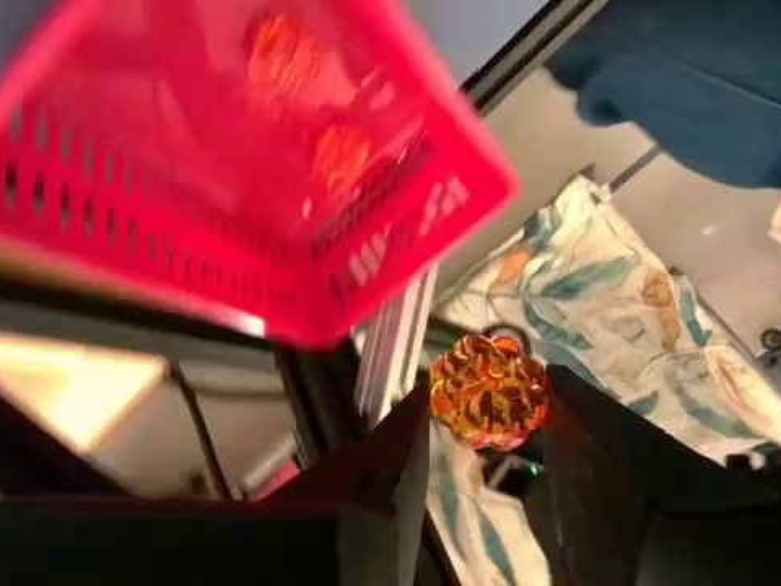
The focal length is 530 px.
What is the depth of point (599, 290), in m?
1.74
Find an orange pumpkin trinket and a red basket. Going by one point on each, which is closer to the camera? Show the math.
Orange pumpkin trinket: at (487, 391), depth ~ 9.7 cm
Red basket: at (218, 179), depth ~ 21.0 cm
Comparison: 9.7 < 21.0
Closer: orange pumpkin trinket
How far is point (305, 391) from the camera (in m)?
0.24
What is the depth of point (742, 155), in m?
0.59
